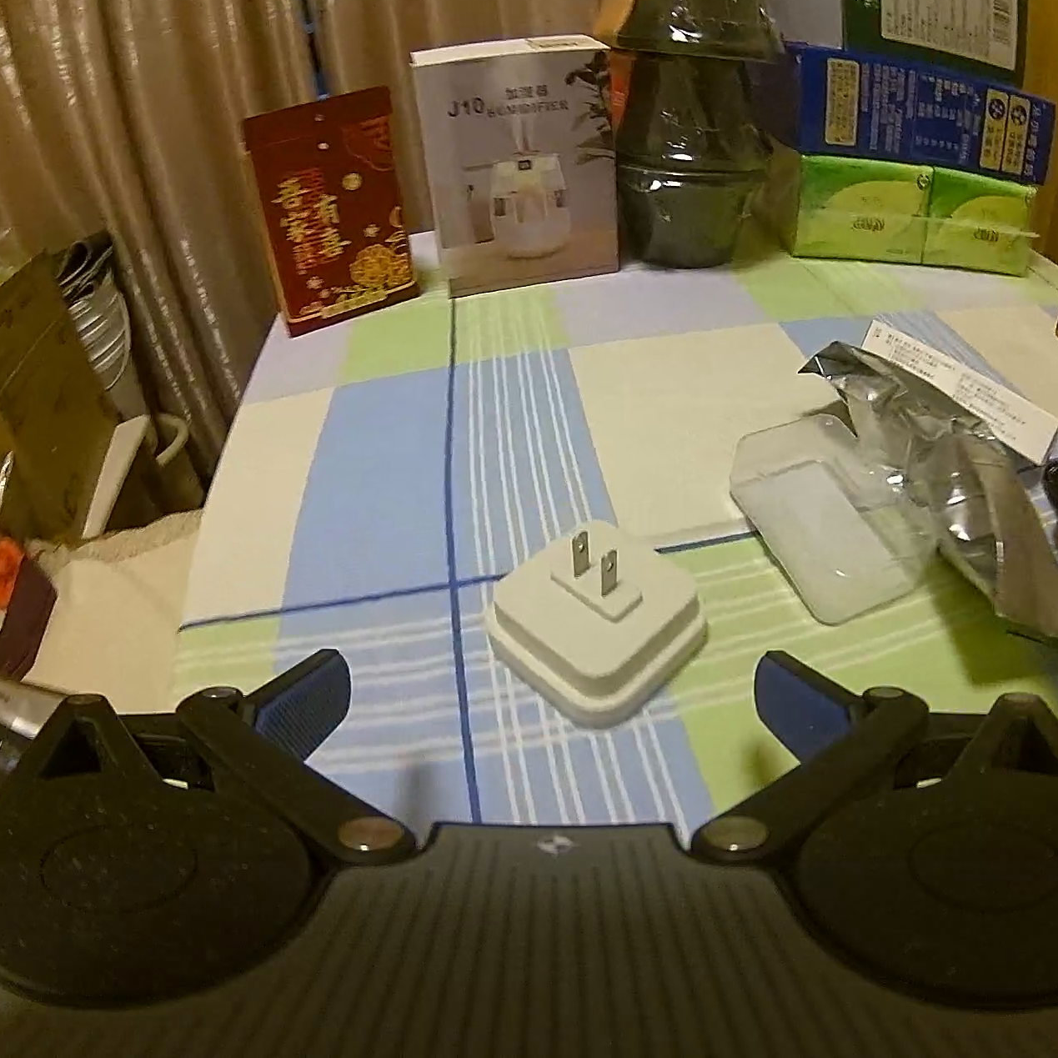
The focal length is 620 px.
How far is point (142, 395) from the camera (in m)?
1.161
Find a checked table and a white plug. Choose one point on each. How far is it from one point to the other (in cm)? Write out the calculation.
Checked table: pixel (398, 492), depth ≈ 28.2 cm
White plug: pixel (597, 625), depth ≈ 19.1 cm
Gap in the image plane ≈ 9.5 cm
Depth gap = 28.2 - 19.1 = 9.1 cm
Straight-line distance = √(gap in the image plane² + depth gap²) = √(9.5² + 9.1²) = 13.2 cm
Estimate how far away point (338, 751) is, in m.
0.189
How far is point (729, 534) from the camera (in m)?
0.250
